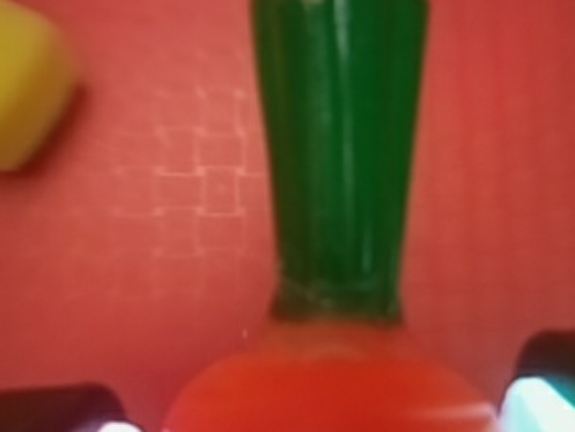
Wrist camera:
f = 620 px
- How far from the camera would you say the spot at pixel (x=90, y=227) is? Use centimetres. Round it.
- Maybe 13 centimeters.
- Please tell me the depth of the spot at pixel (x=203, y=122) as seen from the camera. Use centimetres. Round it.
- The spot at pixel (x=203, y=122) sits about 13 centimeters away.
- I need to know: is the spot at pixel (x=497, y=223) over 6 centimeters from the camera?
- Yes.
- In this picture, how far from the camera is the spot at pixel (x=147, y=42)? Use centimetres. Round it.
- I'd say 13 centimeters.
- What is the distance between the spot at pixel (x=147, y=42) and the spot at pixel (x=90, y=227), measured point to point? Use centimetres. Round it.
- Best guess: 4 centimeters.
